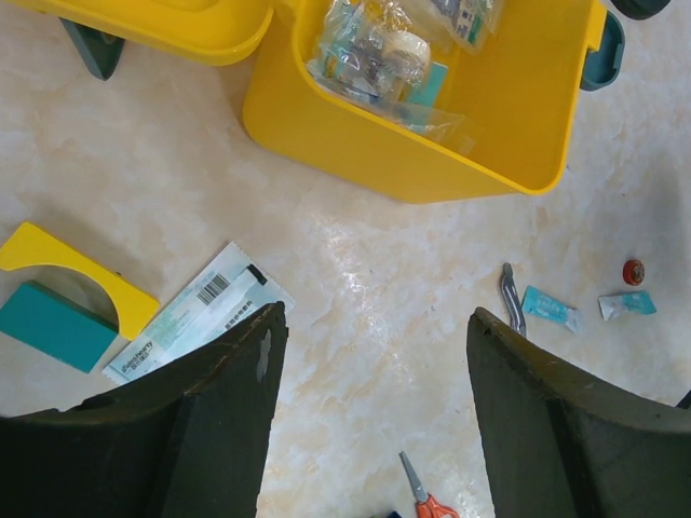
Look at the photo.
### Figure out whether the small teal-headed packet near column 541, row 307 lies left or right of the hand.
Right.

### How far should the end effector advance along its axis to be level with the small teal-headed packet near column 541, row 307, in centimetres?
About 15.2 centimeters.

